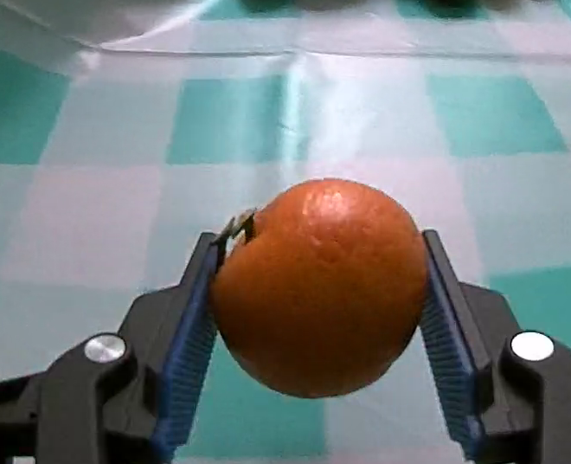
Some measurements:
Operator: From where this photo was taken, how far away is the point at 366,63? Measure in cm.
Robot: Depth: 24.7cm.
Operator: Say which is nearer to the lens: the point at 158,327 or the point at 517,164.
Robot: Going with the point at 158,327.
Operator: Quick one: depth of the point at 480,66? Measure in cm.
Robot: I'd say 24.6cm.
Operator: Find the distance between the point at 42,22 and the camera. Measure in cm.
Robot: Looks like 23.3cm.
